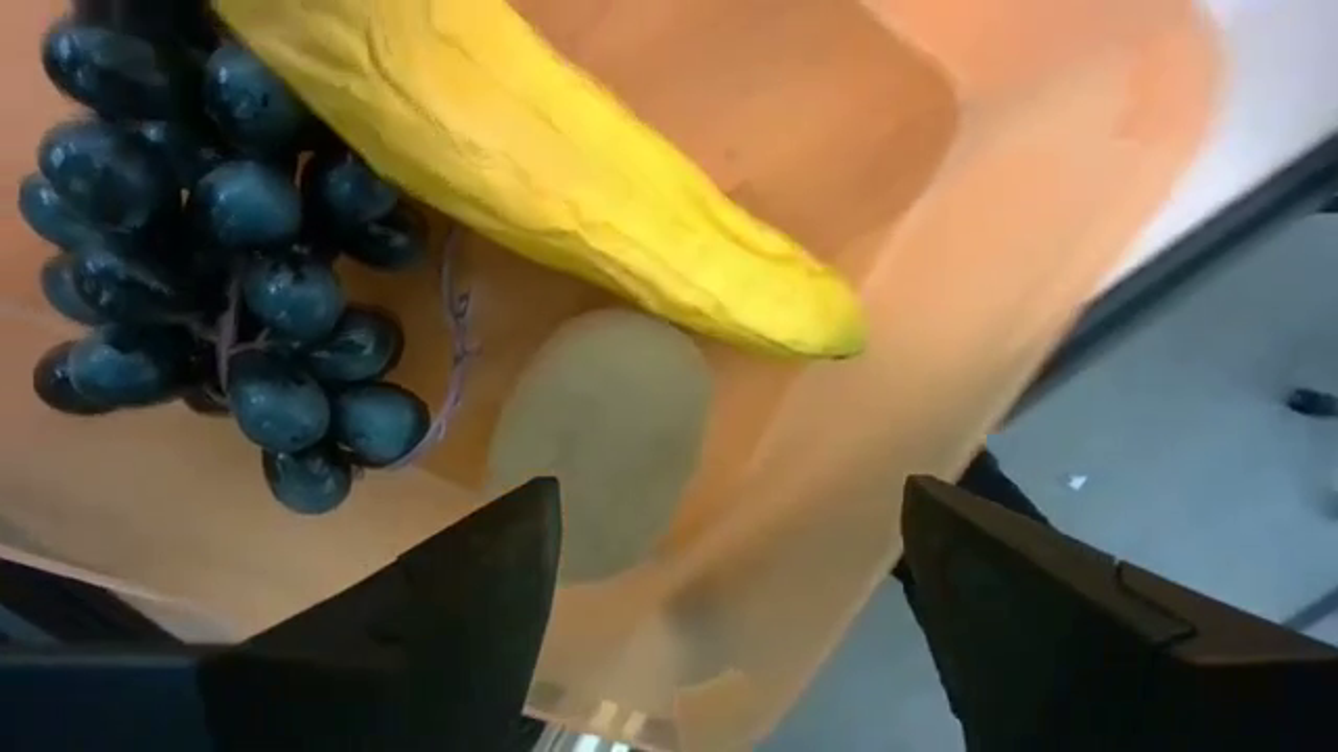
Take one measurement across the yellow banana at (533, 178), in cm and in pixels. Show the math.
Physical span ≈ 3.9 cm
Opposite edges: (486, 237), (606, 90)
Span in the image = √((606 - 486)² + (237 - 90)²) = 190 px
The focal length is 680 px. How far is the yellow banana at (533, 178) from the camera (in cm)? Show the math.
Depth = focal length · physical span / span in the image = 680 · 3.9 / 190 = 14.0 cm
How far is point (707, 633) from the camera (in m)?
0.199
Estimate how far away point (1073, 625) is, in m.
0.069
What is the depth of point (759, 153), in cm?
17.8
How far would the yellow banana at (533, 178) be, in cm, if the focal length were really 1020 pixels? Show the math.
Depth = focal length · physical span / span in the image = 1020 · 3.9 / 190 = 20.9 cm
